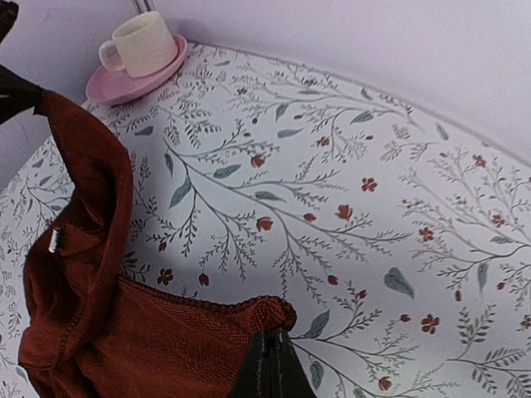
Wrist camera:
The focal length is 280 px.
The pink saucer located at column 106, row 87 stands 0.028 m high.
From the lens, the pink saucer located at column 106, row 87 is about 0.436 m away.
